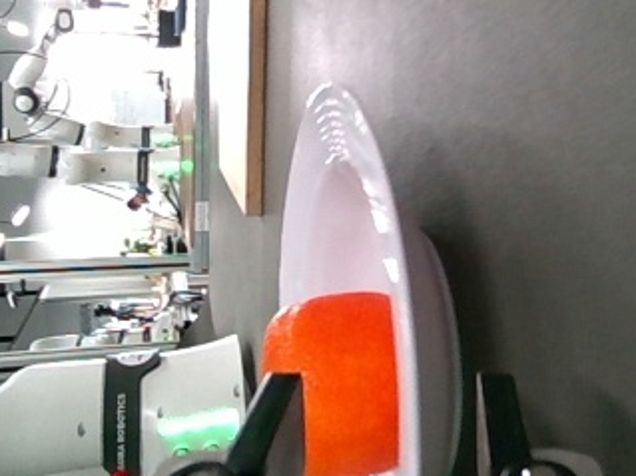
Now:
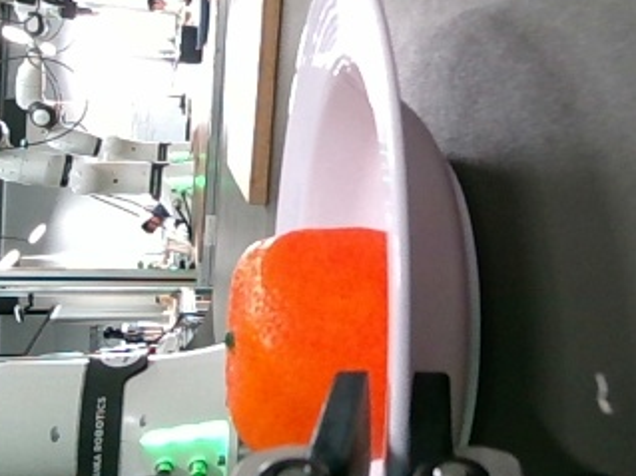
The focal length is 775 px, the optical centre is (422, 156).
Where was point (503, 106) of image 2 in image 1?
[456, 206]
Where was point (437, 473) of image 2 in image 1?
on the gripper
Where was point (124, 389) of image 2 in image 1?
[141, 385]
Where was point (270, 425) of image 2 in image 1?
hidden
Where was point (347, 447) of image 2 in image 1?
on the gripper
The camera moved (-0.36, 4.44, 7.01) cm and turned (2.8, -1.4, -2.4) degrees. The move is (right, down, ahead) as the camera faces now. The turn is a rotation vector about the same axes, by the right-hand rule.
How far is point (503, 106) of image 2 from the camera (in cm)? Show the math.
In image 1: (456, 206)
Lens distortion: small
With the camera's turn undone = (456, 206) rotated by (-2.8, 1.4, 2.4) degrees = (472, 246)
Shift in y = 246 - 106 = 140 px
Pixels from centre = 246 - 156 = 90 px
Depth = (focal length * move down - pixels from centre * move ahead) / shift = (775 * 4.44 - 90 * 7.01) / 140 = (3441 - 630.9) / 140 = 2810.1 / 140 = 20.1 cm
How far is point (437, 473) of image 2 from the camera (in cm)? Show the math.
In image 1: it moves with the camera, so can't triangulate
Depth: about 11.9 cm
